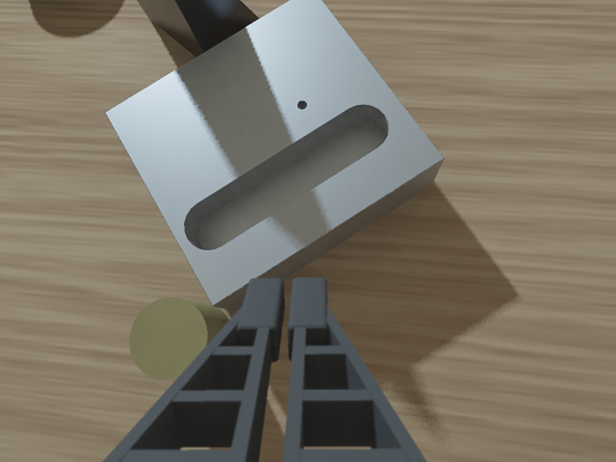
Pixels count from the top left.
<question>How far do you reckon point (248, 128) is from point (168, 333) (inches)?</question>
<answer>5.1 in</answer>
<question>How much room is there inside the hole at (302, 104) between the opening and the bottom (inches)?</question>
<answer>0.3 in</answer>
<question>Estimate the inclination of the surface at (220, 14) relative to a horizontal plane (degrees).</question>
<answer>90°</answer>
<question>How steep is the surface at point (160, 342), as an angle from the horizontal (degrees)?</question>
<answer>0°</answer>
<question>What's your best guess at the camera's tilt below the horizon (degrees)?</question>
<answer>75°</answer>
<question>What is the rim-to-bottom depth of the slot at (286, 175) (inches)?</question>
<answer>1.0 in</answer>
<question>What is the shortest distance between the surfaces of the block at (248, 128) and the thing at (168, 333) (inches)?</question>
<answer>0.3 in</answer>
